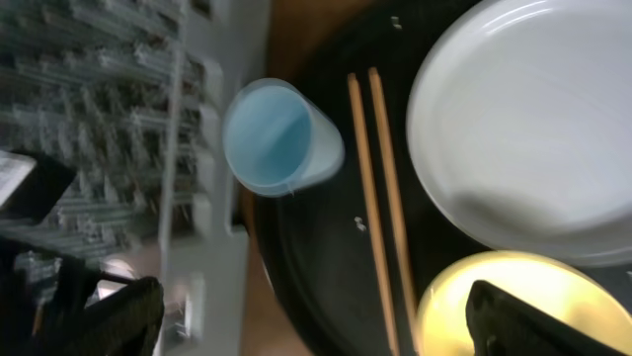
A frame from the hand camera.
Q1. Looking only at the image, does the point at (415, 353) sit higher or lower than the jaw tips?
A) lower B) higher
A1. A)

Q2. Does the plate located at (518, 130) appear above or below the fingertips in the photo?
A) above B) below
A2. A)

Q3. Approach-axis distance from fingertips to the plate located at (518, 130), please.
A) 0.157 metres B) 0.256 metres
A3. A)

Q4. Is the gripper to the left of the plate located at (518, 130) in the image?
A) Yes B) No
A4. A)

